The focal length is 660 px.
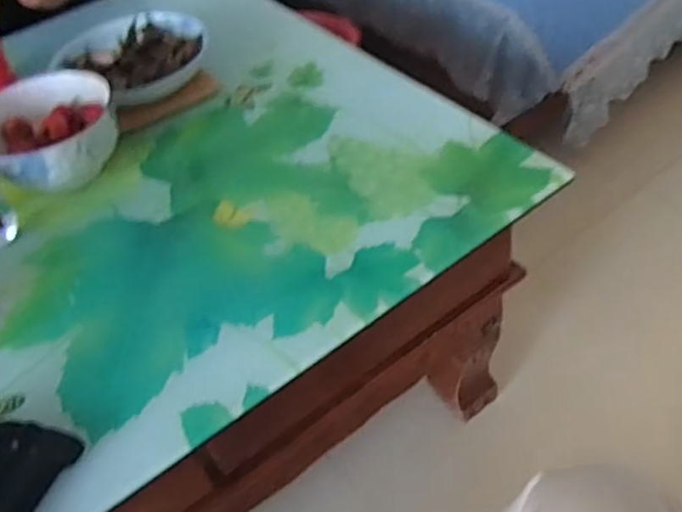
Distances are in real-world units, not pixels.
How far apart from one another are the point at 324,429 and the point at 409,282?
224 mm

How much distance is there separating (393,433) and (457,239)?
0.504 metres

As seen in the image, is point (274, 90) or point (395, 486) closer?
point (274, 90)

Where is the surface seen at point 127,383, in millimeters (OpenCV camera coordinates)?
(-171, 105, 552)

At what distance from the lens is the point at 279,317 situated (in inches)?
22.99

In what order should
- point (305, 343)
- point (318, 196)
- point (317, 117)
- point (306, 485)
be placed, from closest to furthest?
point (305, 343) → point (318, 196) → point (317, 117) → point (306, 485)

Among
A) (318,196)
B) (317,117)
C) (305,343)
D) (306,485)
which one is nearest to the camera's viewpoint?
(305,343)

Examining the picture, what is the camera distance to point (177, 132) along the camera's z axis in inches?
31.64

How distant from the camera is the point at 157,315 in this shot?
594mm

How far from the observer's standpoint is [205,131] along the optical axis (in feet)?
2.612

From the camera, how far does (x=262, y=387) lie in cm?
53.4

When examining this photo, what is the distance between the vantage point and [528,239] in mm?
1119

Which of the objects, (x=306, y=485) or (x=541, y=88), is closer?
(x=306, y=485)

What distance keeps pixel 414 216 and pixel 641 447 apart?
0.741 m

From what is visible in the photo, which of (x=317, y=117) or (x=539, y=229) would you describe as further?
(x=539, y=229)

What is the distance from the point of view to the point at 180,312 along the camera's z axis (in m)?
0.596

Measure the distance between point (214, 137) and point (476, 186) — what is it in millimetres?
316

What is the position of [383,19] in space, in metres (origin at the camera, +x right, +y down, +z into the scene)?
(0.088, -0.460, 1.302)

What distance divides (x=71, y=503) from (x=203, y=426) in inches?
4.03

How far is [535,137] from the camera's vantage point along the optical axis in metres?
1.211

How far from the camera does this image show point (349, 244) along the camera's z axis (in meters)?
0.631

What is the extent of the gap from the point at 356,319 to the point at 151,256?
0.222 meters

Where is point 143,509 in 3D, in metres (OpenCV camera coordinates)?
(-0.175, 0.229, 0.607)
